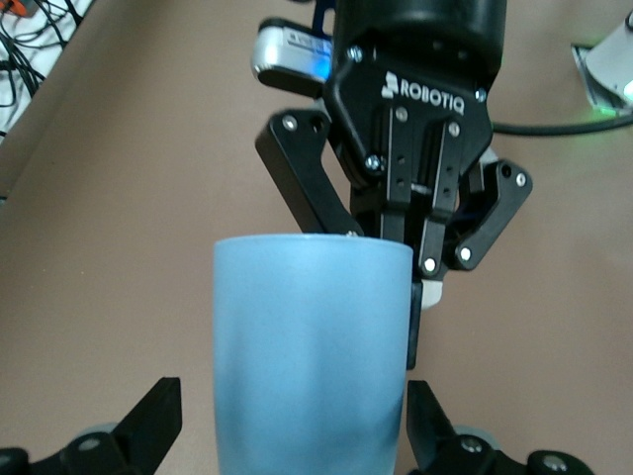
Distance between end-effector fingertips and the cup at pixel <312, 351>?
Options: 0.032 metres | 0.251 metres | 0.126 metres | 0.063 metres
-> 0.063 metres
